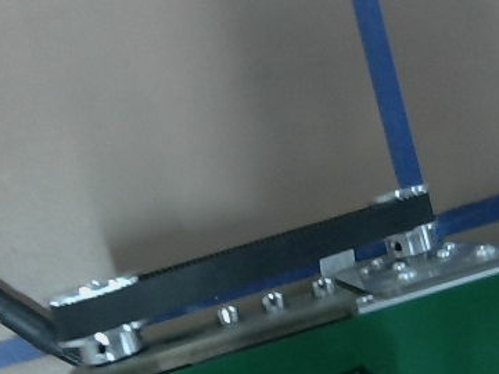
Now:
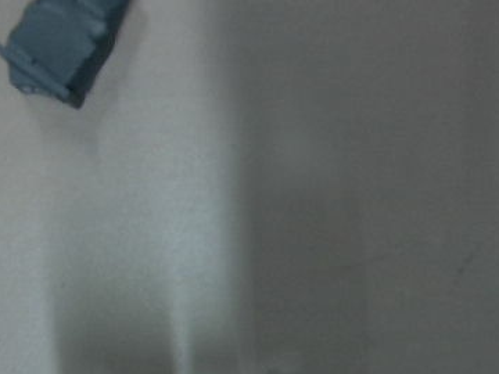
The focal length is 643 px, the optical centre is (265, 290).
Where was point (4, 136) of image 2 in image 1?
out of view
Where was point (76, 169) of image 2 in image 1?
out of view
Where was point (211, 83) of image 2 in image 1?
out of view
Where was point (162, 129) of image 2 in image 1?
out of view
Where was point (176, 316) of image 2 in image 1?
out of view
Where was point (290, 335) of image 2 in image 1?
out of view
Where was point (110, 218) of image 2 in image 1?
out of view
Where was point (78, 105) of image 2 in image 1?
out of view
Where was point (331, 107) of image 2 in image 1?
out of view
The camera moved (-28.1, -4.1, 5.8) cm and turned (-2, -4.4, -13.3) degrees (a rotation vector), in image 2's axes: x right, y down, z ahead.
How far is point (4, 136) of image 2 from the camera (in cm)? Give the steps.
In image 1: out of view, so can't triangulate
Estimated depth ≈ 17.3 cm
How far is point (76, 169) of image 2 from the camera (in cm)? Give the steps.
In image 1: out of view, so can't triangulate
Estimated depth ≈ 17.4 cm
